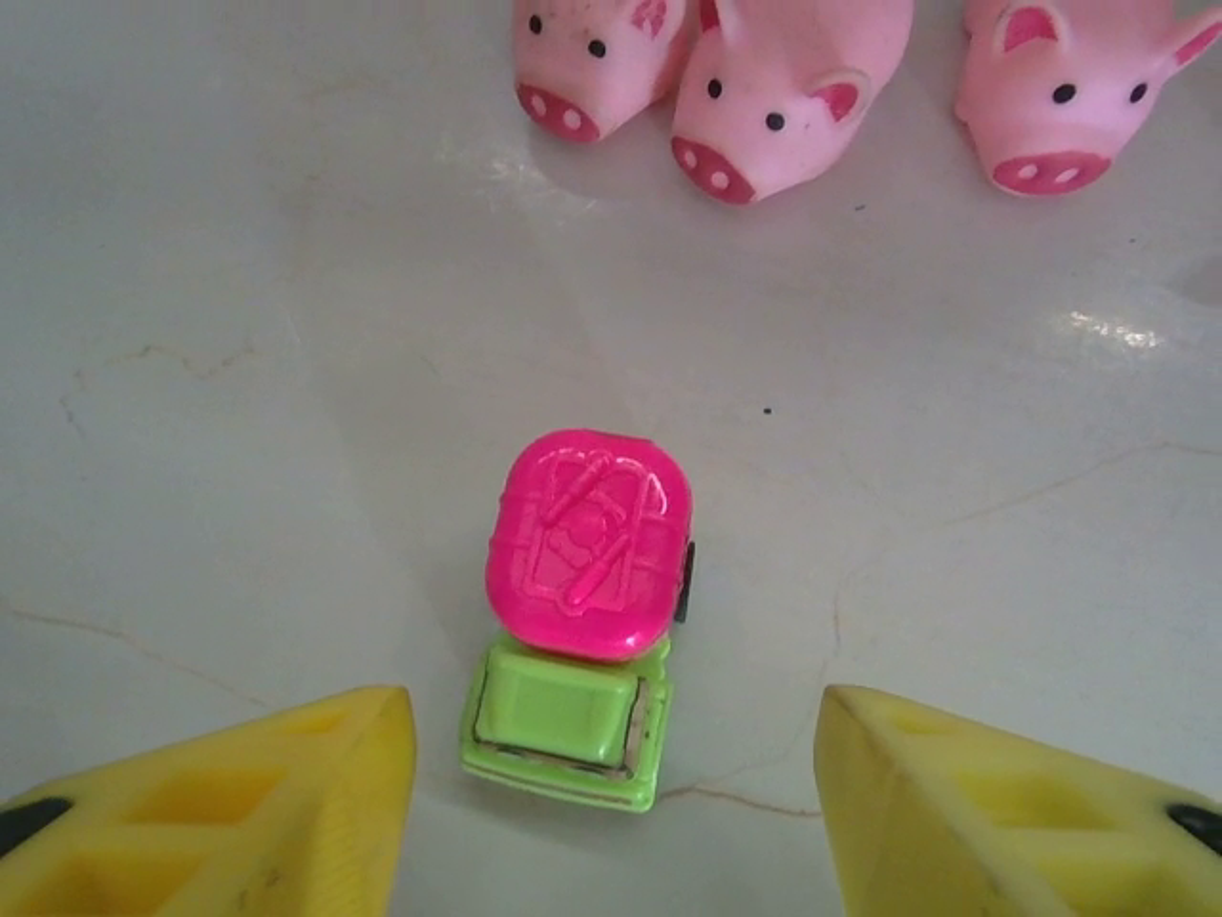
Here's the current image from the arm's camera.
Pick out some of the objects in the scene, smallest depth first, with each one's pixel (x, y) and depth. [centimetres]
1. green toy truck: [590, 564]; 9.2 cm
2. pink plastic container: [589, 556]; 9.2 cm
3. pink toy pig: [772, 92]; 11.5 cm
4. pink toy pig: [1051, 94]; 11.6 cm
5. pink toy pig: [585, 67]; 12.4 cm

